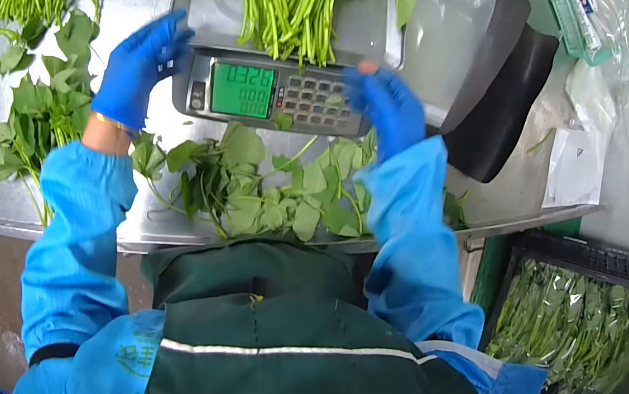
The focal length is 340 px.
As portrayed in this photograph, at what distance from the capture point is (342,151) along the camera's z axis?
1.857 feet

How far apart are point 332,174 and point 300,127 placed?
0.096 metres

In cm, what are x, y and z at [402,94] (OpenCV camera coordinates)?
(10.0, -10.9, 35.7)

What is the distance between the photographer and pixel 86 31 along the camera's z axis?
43.4 cm

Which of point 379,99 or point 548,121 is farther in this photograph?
point 548,121

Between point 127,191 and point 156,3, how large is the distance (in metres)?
0.355

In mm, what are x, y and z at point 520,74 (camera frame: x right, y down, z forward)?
(452, -235, 603)

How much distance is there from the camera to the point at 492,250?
2.944 ft

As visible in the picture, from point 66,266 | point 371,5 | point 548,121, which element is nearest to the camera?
point 66,266

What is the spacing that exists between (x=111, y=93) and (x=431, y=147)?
32.3 cm

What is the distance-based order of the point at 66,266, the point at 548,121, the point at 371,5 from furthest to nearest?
1. the point at 548,121
2. the point at 371,5
3. the point at 66,266

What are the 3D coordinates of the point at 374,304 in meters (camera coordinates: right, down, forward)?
(0.084, 0.147, 0.449)

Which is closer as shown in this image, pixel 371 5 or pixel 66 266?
pixel 66 266

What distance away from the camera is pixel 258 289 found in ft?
1.197

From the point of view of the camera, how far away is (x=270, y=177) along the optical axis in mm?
558

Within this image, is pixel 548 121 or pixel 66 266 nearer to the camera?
pixel 66 266

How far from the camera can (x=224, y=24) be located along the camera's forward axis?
1.318 ft

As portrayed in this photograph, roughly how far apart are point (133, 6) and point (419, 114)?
0.482 metres

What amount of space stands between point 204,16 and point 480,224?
0.642 m

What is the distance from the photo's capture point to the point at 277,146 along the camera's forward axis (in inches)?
21.74

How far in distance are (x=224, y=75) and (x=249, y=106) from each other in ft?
0.207

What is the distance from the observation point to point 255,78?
1.533 feet

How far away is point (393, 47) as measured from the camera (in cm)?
43.9
